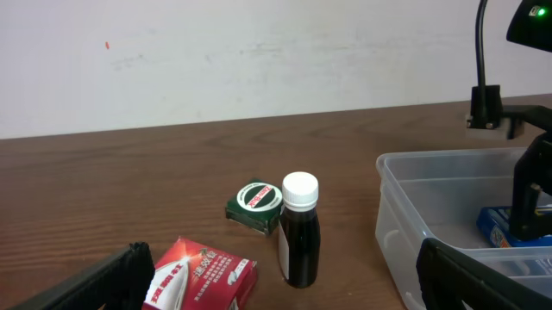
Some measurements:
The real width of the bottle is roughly 3.5 cm.
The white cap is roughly 2.8 cm across.
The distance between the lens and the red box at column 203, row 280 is 24.0 cm.
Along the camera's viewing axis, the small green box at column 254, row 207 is 33.5 cm out.
